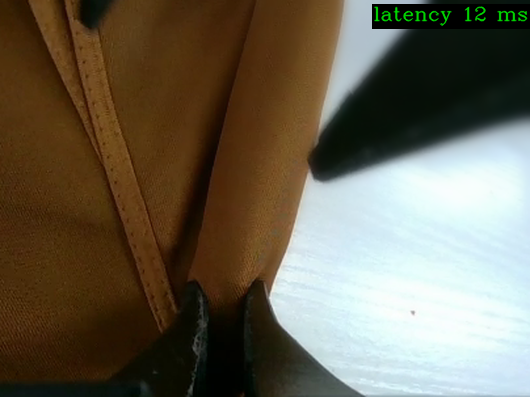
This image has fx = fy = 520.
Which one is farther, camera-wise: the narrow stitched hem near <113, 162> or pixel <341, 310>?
It would be pixel <341, 310>.
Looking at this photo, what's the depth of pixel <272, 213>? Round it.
It's about 14 centimeters away.
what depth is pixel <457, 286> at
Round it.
Around 21 centimeters.
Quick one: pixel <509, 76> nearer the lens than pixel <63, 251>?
yep
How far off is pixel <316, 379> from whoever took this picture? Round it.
The depth is 8 centimeters.
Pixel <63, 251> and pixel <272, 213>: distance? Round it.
Around 6 centimeters, point to point.
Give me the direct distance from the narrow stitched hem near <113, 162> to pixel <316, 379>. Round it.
Approximately 9 centimeters.
